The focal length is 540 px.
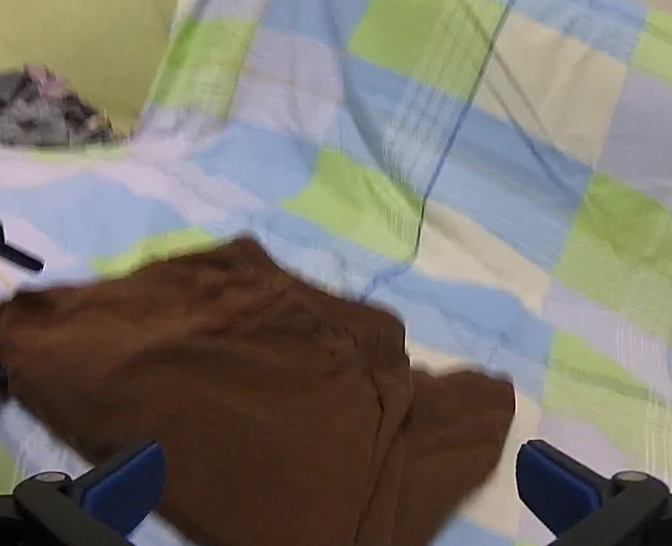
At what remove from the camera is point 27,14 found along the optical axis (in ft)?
3.054

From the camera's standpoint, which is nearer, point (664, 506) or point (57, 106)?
point (664, 506)

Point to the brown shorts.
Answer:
[245, 399]

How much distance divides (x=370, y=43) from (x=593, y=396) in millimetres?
486

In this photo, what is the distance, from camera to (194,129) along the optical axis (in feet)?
2.427

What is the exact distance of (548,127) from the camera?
1.877 feet

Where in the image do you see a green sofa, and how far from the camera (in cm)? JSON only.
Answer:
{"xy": [64, 7], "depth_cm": 88.6}

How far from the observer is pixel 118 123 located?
85.1 cm

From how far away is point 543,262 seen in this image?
0.585 m

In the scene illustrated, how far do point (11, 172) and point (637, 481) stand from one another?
597 millimetres

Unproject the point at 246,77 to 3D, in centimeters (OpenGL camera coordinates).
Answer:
(-12.5, 27.5, -71.5)

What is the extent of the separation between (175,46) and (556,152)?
0.563 metres

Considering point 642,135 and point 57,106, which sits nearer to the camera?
point 642,135

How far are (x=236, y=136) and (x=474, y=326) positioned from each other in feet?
1.366

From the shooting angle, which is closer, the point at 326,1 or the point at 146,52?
the point at 326,1

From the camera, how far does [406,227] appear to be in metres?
0.623

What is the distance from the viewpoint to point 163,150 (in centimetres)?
70.1

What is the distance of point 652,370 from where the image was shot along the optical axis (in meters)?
0.499

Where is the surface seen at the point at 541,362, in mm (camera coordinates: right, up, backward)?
(190, -81, -472)
